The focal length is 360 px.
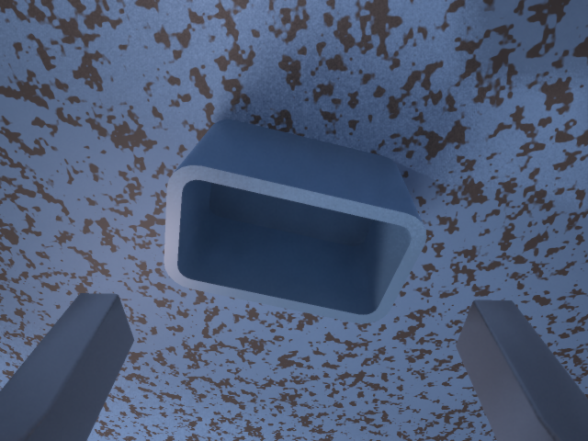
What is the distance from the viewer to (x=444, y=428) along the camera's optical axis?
276mm

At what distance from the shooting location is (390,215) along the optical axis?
0.120 metres

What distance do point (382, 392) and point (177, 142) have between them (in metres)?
0.217

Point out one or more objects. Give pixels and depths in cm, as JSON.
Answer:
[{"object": "bin", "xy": [289, 233], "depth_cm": 18.3}]

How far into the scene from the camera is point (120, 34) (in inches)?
5.58

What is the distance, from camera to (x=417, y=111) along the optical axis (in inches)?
5.93

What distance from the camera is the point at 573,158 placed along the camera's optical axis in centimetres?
15.7

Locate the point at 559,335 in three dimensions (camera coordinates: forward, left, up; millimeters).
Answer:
(215, -159, -69)

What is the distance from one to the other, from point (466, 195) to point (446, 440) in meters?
0.222

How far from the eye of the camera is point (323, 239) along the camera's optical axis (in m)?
0.185

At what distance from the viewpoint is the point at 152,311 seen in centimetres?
22.6

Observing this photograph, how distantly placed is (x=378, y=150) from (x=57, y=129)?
0.147 metres

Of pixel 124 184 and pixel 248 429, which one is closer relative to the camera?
pixel 124 184

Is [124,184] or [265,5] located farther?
[124,184]

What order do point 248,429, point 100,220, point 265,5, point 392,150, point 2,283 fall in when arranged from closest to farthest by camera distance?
1. point 265,5
2. point 392,150
3. point 100,220
4. point 2,283
5. point 248,429

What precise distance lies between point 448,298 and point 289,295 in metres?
0.108

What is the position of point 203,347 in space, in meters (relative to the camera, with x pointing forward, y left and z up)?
(0.241, 0.061, -0.086)

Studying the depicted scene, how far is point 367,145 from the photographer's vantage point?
0.160m
